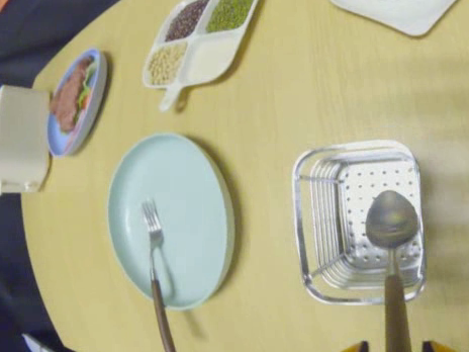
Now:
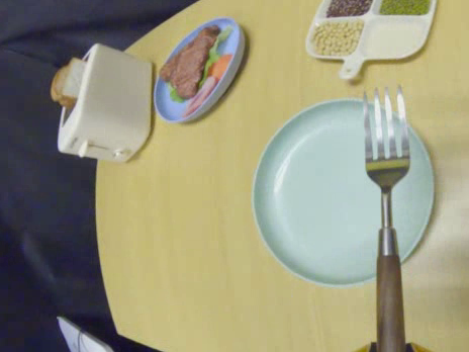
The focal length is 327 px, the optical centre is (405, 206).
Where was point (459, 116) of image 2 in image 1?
[259, 138]
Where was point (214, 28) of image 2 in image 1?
[88, 60]
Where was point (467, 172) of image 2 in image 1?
[274, 197]
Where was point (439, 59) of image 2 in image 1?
[251, 75]
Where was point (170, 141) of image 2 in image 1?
[62, 171]
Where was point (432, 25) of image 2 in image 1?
[245, 38]
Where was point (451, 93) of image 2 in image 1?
[253, 112]
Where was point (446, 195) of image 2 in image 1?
[254, 224]
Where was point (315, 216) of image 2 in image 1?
[155, 245]
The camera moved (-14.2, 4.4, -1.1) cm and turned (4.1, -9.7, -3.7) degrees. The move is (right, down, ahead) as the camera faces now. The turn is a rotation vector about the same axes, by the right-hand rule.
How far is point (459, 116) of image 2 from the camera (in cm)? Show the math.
Match in image 1: (259, 138)
Lens distortion: too large to triangulate
Depth by eye ≈ 32.3 cm
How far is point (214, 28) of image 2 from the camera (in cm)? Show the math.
Match in image 1: (88, 60)
Lens distortion: too large to triangulate
Depth by eye ≈ 38.8 cm
